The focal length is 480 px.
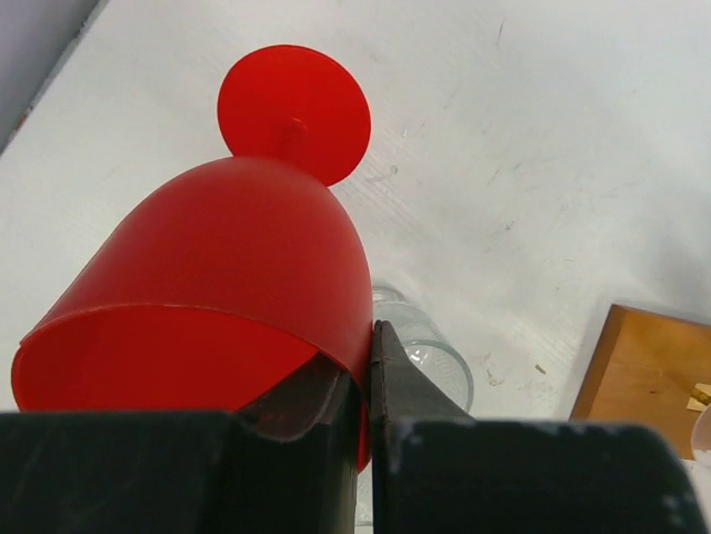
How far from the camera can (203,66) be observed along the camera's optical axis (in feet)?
0.99

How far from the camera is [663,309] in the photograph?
0.39m

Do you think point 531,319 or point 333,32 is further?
point 531,319

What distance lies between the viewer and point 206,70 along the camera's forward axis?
30.3cm

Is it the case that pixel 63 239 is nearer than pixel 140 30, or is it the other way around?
pixel 140 30

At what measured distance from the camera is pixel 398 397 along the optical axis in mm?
84

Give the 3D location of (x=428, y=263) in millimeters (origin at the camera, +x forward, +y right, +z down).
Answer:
(351, 54, -3)

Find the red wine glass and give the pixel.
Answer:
(218,256)

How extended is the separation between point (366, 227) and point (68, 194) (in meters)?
0.19

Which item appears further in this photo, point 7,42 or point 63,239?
point 63,239

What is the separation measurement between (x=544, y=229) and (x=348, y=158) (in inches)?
8.87

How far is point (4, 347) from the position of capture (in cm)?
32.7

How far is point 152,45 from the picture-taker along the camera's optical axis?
0.972 ft

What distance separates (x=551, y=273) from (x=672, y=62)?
0.581 ft

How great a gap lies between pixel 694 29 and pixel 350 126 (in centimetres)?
32.0

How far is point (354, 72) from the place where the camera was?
0.31m

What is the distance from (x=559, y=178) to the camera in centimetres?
34.8

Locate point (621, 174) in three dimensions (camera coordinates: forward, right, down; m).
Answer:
(0.354, 0.203, -0.071)
